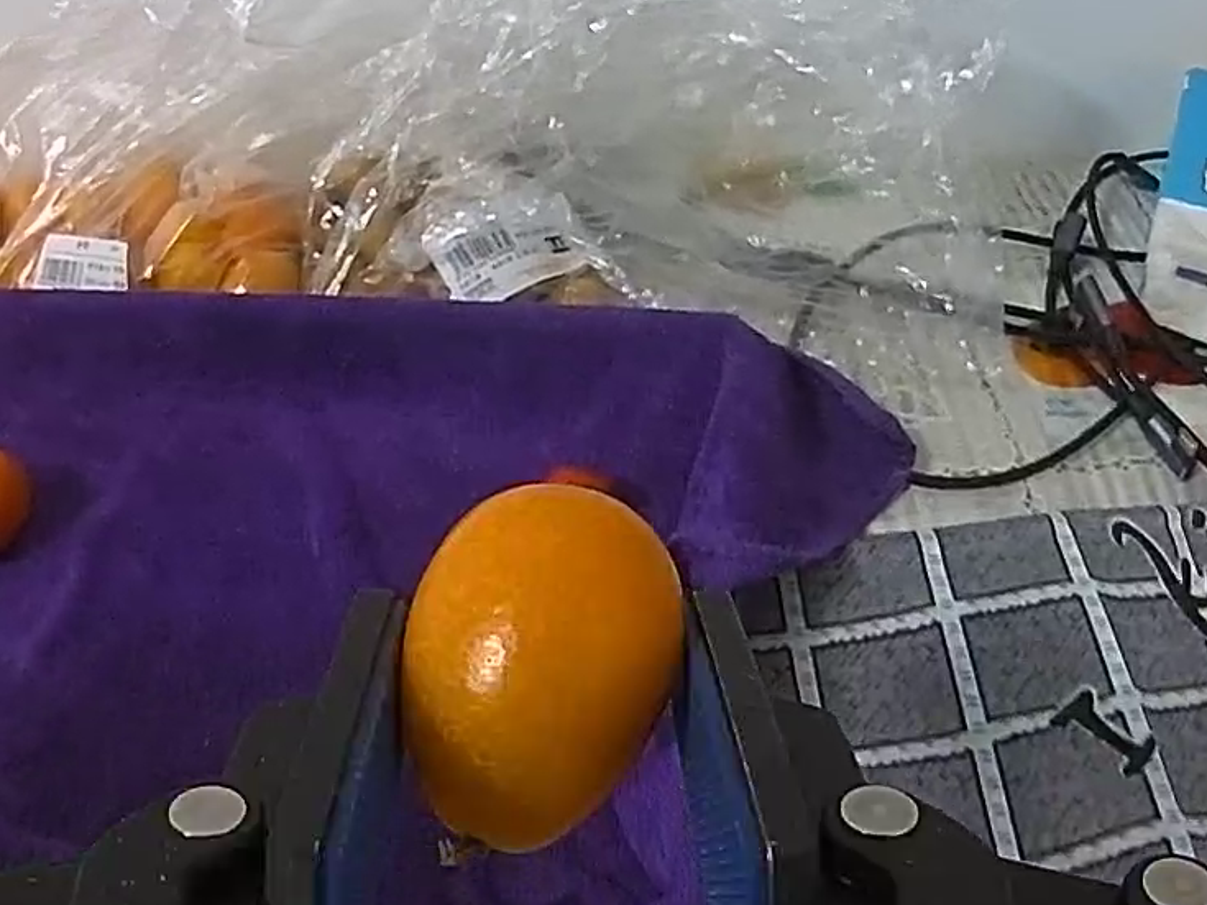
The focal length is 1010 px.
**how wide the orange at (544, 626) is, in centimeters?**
2.9 cm

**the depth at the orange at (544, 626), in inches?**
3.9 in

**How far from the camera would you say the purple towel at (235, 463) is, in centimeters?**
32.7 cm

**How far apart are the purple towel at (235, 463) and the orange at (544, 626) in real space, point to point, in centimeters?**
24.9 cm

